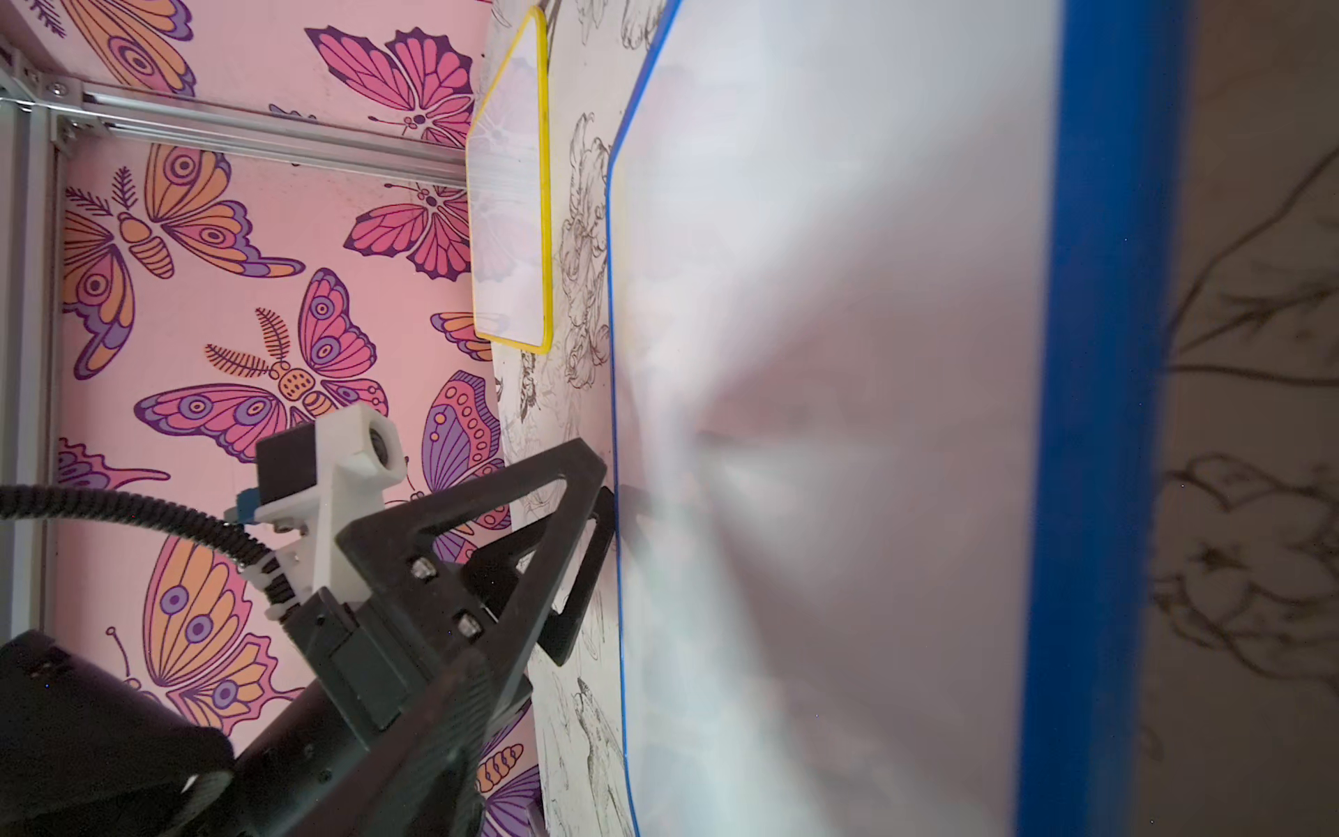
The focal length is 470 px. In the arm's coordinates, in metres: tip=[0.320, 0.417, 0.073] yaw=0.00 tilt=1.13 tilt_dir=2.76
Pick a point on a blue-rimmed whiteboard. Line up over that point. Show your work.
Blue-rimmed whiteboard: at (890, 178)
Going straight down, the gripper lands at: (863, 610)
Offset right in the image ~ 0.002 m
Offset up in the image ~ 0.097 m
Image right, in the arm's axes = (cos(yaw), sin(yaw)) = (cos(0.00), sin(0.00)) = (1.000, 0.000)
Image up, in the arm's axes = (-sin(yaw), cos(yaw)) = (0.000, 1.000)
Move = offset right * image right + offset up * image up = 0.002 * (1.000, 0.000) + 0.097 * (0.000, 1.000) = (0.002, 0.097) m
Target = tip + move = (0.320, 0.417) + (0.002, 0.097) = (0.322, 0.514) m
Length of the move = sqrt(0.002**2 + 0.097**2) = 0.097 m
Lined up before moving (within 0.02 m)? 0.097 >= 0.02, so no
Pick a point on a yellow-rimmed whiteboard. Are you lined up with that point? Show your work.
Yellow-rimmed whiteboard: at (509, 134)
Going straight down, the gripper lands at: (863, 610)
Offset right in the image ~ -0.337 m
Offset up in the image ~ 0.223 m
Image right, in the arm's axes = (cos(yaw), sin(yaw)) = (cos(0.00), sin(0.00)) = (1.000, 0.000)
Image up, in the arm's axes = (-sin(yaw), cos(yaw)) = (0.000, 1.000)
Move = offset right * image right + offset up * image up = -0.337 * (1.000, 0.000) + 0.223 * (0.000, 1.000) = (-0.337, 0.223) m
Target = tip + move = (0.320, 0.417) + (-0.337, 0.223) = (-0.017, 0.640) m
Length of the move = sqrt((-0.337)**2 + 0.223**2) = 0.404 m
Lined up (within 0.02 m)? 0.404 >= 0.02, so no
